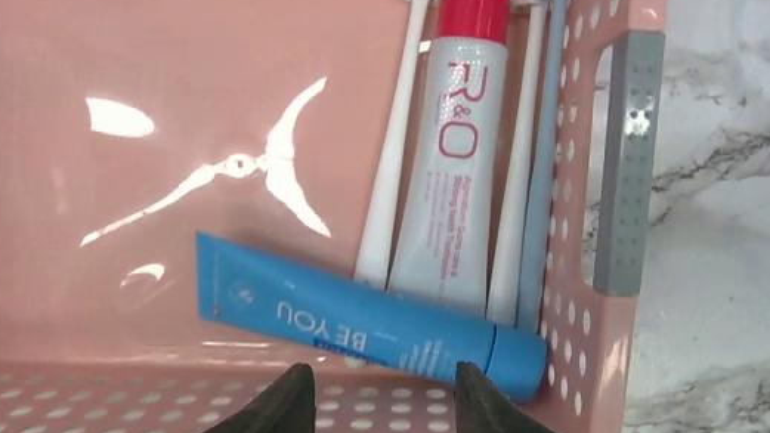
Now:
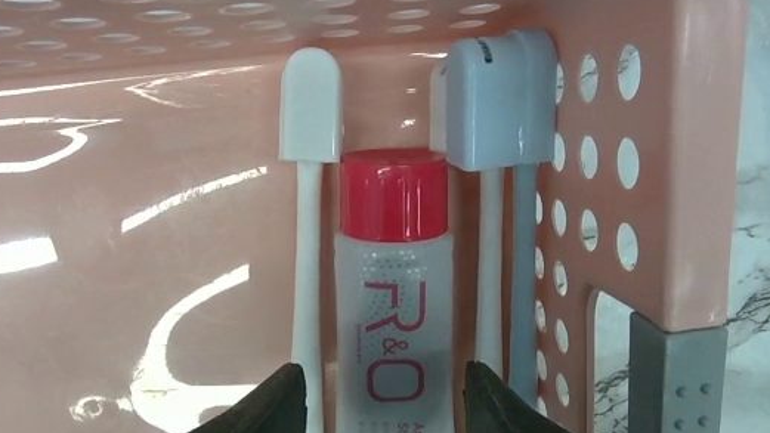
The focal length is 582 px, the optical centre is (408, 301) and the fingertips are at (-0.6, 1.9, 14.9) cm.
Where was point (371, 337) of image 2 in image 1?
[447, 103]
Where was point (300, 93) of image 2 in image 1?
out of view
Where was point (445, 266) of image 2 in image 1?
[501, 62]
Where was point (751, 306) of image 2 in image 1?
[715, 158]
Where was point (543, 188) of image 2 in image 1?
[570, 18]
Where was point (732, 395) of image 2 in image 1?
[699, 230]
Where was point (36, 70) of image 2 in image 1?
out of view
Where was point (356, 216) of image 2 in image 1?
[449, 20]
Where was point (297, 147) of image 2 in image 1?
out of view
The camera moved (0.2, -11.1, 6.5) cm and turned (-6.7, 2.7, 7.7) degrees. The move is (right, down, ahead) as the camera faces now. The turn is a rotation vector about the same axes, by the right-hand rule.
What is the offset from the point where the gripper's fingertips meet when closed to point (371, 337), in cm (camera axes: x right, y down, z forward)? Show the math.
Same point in image 1: (447, 103)
Lens distortion: small
Without the rotation = (447, 103) rotated by (6.7, -2.7, -7.7) degrees = (388, 22)
Disparity in y = 22 - 337 = -315 px
Pixels from centre = 22 - 301 = -279 px
Depth = (focal length × move down - pixels from centre × move ahead) / disparity = (582 × (-11.1) - (-279) × 6.5) / (-315) = (-6460.2 - (-1813.5)) / (-315) = -4646.7 / (-315) = 14.8 cm
Right of the camera = (x - centre x) × depth / focal length = (371 - 408) × 14.8 / 582 = -0.9 cm
Down from the camera = (y - centre y) × depth / focal length = (337 - 301) × 14.8 / 582 = 0.9 cm
From the fingertips = (right, down, depth) - fingertips = (-0.9, 0.9, 14.8) - (-0.6, 1.9, 14.9) = (-0.3, -1.0, -0.1) cm
Would closing now pinch that exact spot? maybe
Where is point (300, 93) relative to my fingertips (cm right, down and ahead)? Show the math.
Same point in image 1: out of view, so can't triangulate
Depth ≈ 13.1 cm
Right of the camera = (x - centre x) × depth / focal length = (300 - 408) × 13.1 / 582 = -2.4 cm
Down from the camera = (y - centre y) × depth / focal length = (93 - 301) × 13.1 / 582 = -4.7 cm
From the fingertips = (right, down, depth) - fingertips = (-2.4, -4.7, 13.1) - (-0.6, 1.9, 14.9) = (-1.8, -6.6, -1.8) cm
Would closing now pinch that exact spot? no
